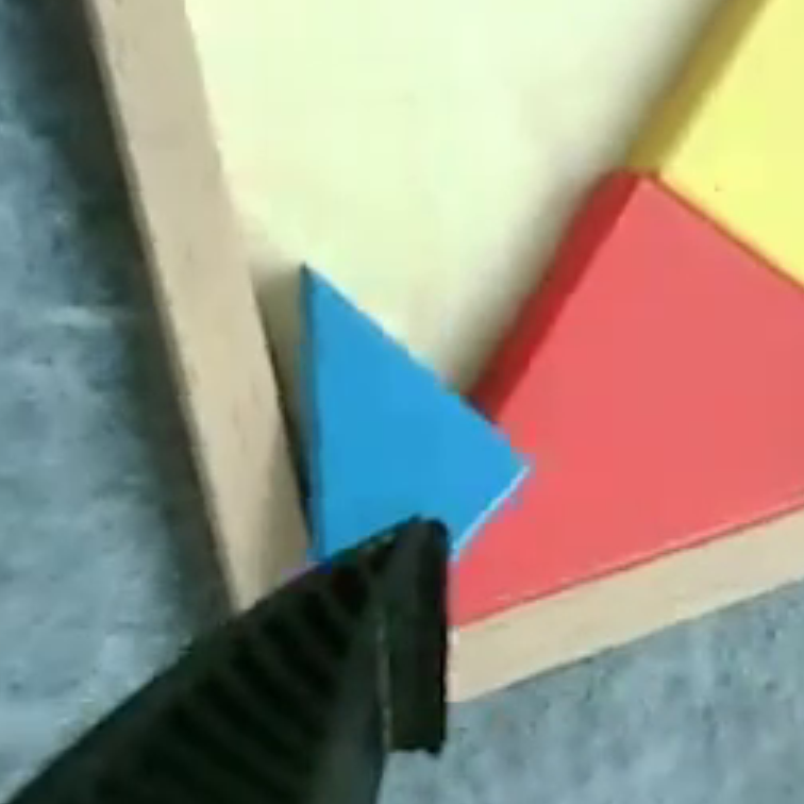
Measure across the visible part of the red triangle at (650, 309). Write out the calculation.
True size ≈ 4.7 cm
Endpoints: (606, 181), (726, 530)
Size in the image = √((726 − 606)² + (530 − 181)²) = 369 px
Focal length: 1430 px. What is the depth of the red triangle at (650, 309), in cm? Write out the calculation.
Distance = focal length × true size ÷ size in the image = 1430 × 4.7 ÷ 369 = 18.2 cm
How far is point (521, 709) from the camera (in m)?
0.18
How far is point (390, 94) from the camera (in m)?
0.17
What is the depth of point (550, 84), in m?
0.18
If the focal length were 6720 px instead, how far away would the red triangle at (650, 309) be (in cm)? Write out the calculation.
Distance = focal length × true size ÷ size in the image = 6720 × 4.7 ÷ 369 = 85.6 cm
